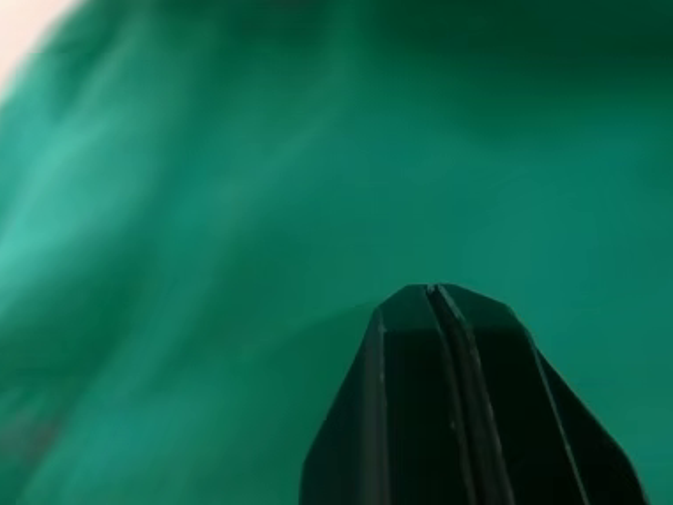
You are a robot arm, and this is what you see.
The nearer to the camera, of the spot at x=477, y=458 and the spot at x=154, y=366, is the spot at x=477, y=458.
Going straight from the spot at x=423, y=419 to the spot at x=477, y=458 covers 6 mm.
The distance separating the spot at x=154, y=366 and the spot at x=124, y=398 is roughly 6 mm.
The direct distance between the spot at x=149, y=394 and the spot at x=437, y=371 works out to 45 mm.
Of the spot at x=431, y=378 and the spot at x=124, y=398, the one nearer the lens is the spot at x=431, y=378.
